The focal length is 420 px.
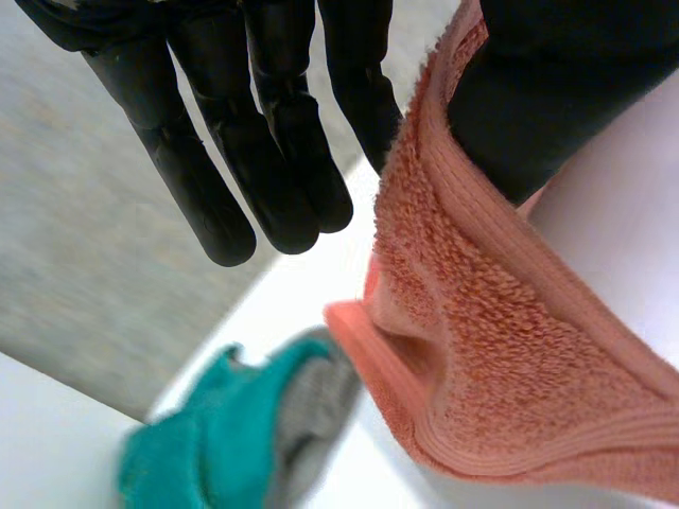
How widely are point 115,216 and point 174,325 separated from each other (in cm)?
20.5

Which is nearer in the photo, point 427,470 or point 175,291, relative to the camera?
point 427,470

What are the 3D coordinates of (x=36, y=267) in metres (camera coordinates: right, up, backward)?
(-0.455, -0.014, -0.618)

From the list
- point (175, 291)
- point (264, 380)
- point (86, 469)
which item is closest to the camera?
point (264, 380)

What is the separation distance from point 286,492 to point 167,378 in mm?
478

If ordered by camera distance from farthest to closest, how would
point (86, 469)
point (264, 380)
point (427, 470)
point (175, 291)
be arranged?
point (175, 291) > point (86, 469) > point (264, 380) > point (427, 470)

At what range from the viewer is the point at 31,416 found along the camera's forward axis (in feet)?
1.847

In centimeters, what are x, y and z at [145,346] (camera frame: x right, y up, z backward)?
(-33.2, -15.0, -70.7)

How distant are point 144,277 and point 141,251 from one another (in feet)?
0.141

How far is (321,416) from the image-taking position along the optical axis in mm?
343

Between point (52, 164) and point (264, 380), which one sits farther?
point (52, 164)

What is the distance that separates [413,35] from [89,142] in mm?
599

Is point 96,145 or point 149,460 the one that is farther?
point 96,145

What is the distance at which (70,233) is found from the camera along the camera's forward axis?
0.627 m

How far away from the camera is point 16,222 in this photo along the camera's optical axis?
597 mm

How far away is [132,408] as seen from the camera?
28.18 inches

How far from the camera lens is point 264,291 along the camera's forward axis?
2.325 ft

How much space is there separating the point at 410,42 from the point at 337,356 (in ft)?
2.166

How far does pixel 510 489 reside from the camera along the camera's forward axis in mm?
241

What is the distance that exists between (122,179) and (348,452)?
0.537 m

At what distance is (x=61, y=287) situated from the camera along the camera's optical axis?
25.06 inches

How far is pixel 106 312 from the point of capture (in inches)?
26.39

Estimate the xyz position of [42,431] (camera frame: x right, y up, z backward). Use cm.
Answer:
(-40.1, -23.4, -55.7)
